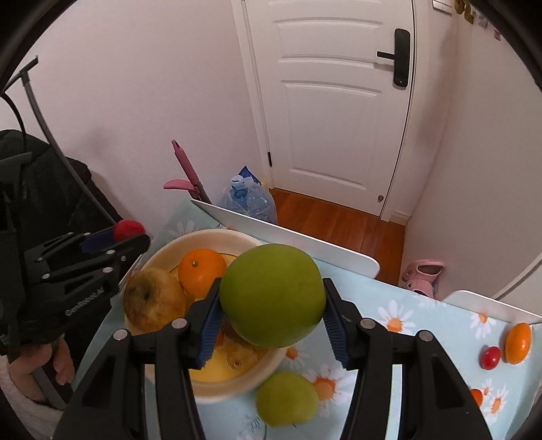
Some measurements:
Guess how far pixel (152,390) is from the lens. 15.8 cm
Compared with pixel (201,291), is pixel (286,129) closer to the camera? no
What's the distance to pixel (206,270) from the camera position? 20.4 cm
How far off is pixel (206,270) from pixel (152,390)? 16.9 cm
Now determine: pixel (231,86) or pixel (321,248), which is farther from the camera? pixel (231,86)
